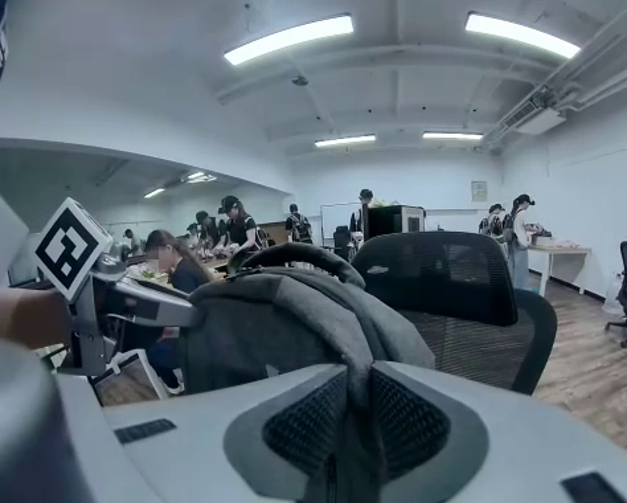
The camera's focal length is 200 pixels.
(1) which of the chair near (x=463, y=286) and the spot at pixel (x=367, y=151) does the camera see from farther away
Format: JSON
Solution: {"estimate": "spot at pixel (x=367, y=151)"}
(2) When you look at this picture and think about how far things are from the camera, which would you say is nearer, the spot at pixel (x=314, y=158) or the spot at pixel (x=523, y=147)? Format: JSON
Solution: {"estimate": "spot at pixel (x=523, y=147)"}
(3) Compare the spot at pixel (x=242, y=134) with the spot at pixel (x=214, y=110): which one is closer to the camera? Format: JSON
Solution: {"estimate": "spot at pixel (x=214, y=110)"}
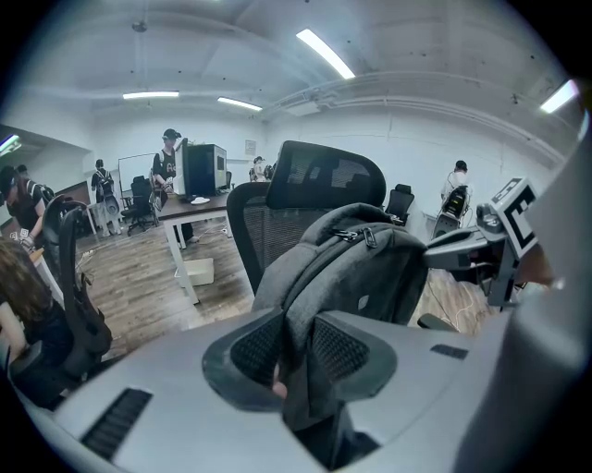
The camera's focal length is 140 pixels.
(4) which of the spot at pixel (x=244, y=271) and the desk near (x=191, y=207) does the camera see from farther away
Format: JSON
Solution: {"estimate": "spot at pixel (x=244, y=271)"}
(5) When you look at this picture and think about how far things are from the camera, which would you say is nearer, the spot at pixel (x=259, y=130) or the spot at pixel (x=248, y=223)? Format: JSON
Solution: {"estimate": "spot at pixel (x=248, y=223)"}
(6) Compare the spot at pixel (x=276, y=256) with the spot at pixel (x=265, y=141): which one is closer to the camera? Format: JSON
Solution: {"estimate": "spot at pixel (x=276, y=256)"}
